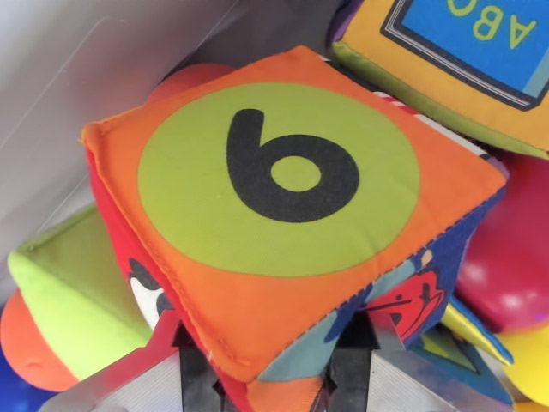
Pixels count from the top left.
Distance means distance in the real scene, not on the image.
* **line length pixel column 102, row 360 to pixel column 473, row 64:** 15.4 centimeters
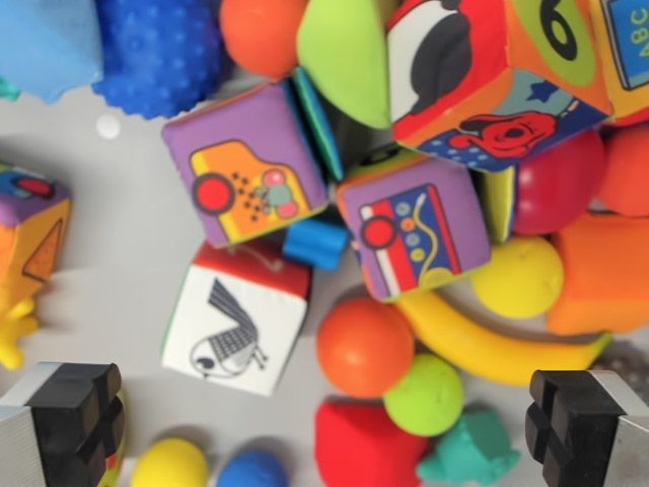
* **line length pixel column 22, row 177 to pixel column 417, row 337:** 30.7 centimeters
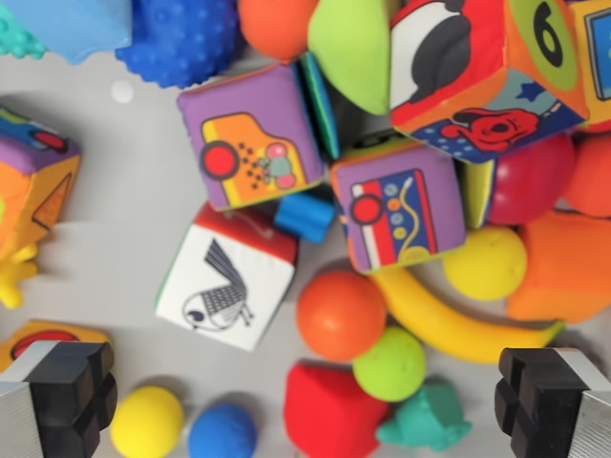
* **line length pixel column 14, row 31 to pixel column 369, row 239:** 26.4 centimeters
